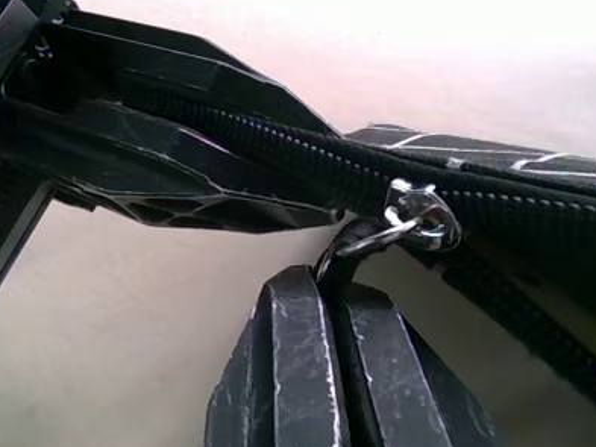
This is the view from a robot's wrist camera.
Prompt: Is the surface at column 552, row 318 at less than 7 centimetres from the camera?
Response: No.

Prompt: How far is the surface at column 149, row 388 from me, looking through this camera? (Unit: cm) No need to be exact. Spell it out.
Response: Seventeen centimetres.

Prompt: the depth at the surface at column 473, row 209? (Unit: cm) No need to be exact. Spell it out.
Response: Nine centimetres.

Prompt: What is the distance between the camera and the surface at column 586, row 193? (Unit: cm) No need to be exact. Spell it out.
Response: Eight centimetres.

